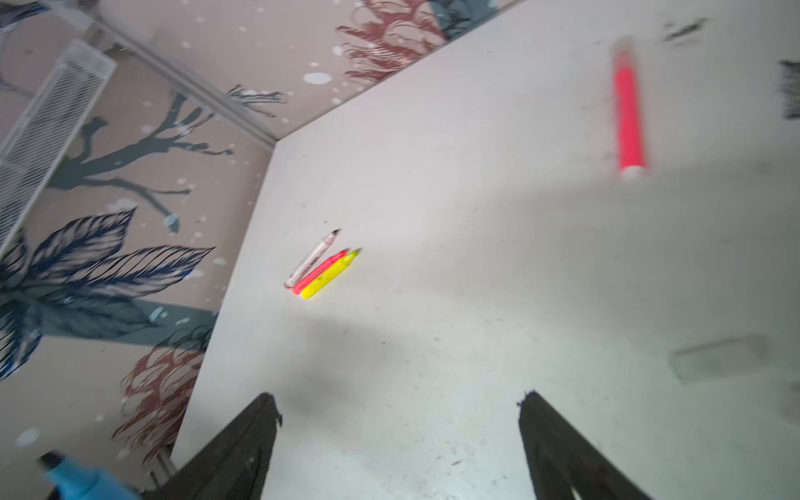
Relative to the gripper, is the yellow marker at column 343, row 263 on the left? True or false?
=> true
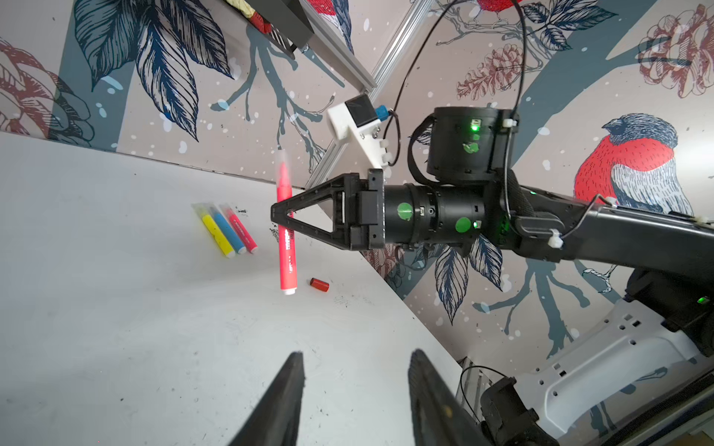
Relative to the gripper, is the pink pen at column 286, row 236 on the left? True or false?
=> true
